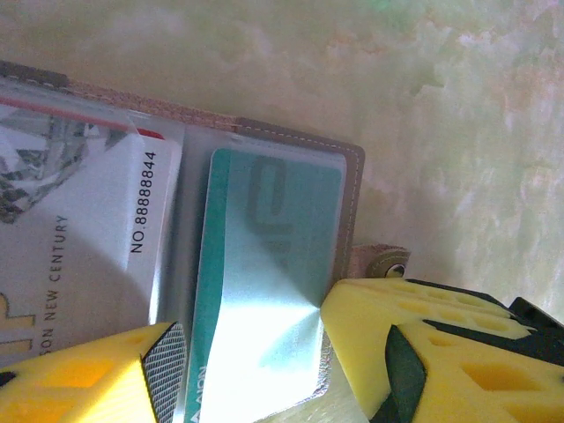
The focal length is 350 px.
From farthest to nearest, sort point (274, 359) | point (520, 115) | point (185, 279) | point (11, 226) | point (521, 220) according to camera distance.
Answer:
point (521, 220) > point (520, 115) > point (274, 359) > point (185, 279) > point (11, 226)

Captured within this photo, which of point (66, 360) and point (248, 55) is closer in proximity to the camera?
point (66, 360)

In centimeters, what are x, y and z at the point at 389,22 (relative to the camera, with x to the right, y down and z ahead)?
(4.5, -7.9, 14.4)

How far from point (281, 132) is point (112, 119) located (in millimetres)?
55

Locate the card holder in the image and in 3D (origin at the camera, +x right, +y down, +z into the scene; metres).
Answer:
(353, 189), at (0.030, -0.009, 0.143)

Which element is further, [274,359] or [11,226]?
[274,359]

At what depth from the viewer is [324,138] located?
13.0 centimetres

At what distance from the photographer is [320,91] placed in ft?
0.414

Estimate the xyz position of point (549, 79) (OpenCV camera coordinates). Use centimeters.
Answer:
(20.2, -9.9, 25.9)

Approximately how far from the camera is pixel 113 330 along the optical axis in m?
0.082

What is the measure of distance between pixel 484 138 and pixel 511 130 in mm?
41

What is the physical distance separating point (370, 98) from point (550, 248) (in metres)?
0.282

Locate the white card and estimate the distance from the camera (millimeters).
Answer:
[78,256], 75 millimeters

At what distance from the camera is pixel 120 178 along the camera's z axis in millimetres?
78

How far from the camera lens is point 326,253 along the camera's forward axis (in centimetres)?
12.8

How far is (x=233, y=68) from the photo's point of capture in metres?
0.104

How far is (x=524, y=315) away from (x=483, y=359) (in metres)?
0.094

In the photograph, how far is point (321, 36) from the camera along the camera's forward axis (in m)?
0.123

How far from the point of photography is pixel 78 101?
73mm
